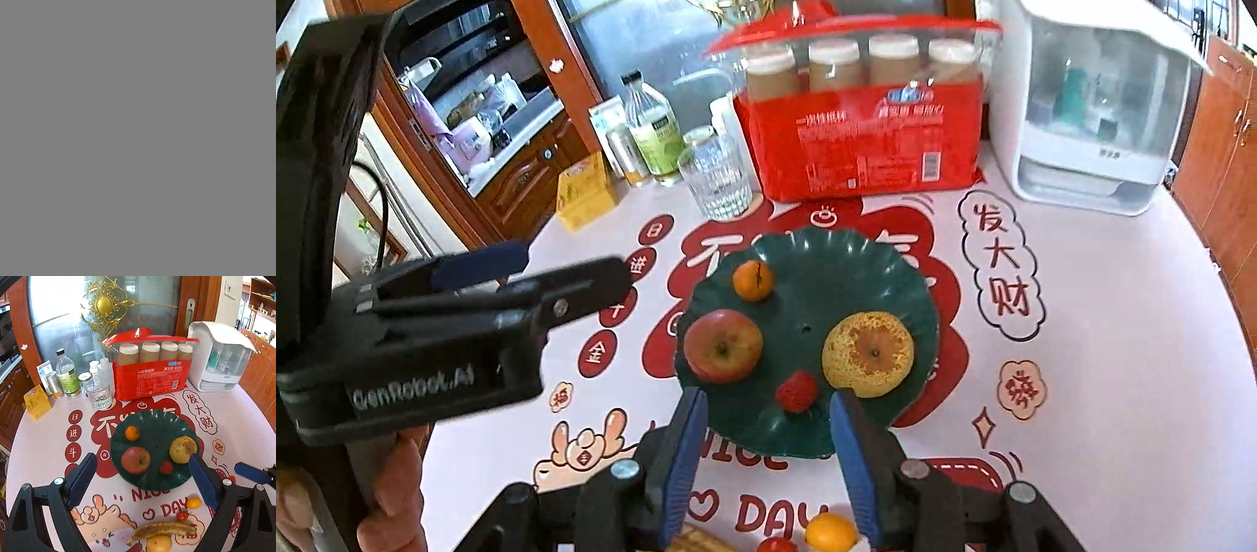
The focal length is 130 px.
**Tell me how far into the scene point column 117, row 514 sits, measured from the camera.**
Approx. 0.235 m.

**What's the as-the-crow-flies distance from the cherry tomato at column 182, row 516 to the strawberry at column 165, row 467?**
Approx. 0.129 m.

**How far away from the viewer does the cherry tomato at column 182, row 516 sit?**
Approx. 0.213 m.

**distance from camera to the browned banana at column 164, row 530?**
Approx. 0.186 m.

**Camera-to-speckled pear at column 183, row 450 range?**
Approx. 0.281 m.

